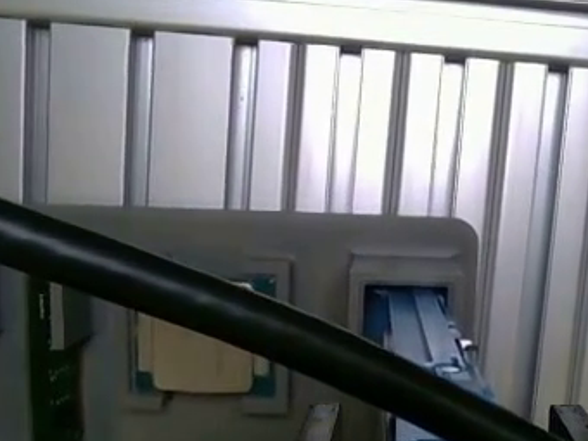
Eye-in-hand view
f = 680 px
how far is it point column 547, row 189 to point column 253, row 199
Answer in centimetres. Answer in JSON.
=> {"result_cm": 11.5}
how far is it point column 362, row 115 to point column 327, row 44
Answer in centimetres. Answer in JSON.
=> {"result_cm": 3.0}
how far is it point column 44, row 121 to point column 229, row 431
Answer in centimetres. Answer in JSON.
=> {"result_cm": 14.0}
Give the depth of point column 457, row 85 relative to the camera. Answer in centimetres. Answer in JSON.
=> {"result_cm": 26.0}
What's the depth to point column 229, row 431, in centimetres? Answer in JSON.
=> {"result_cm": 27.2}
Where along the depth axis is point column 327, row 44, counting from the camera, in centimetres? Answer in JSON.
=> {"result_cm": 26.4}
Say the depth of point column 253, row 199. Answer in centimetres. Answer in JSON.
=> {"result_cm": 26.9}
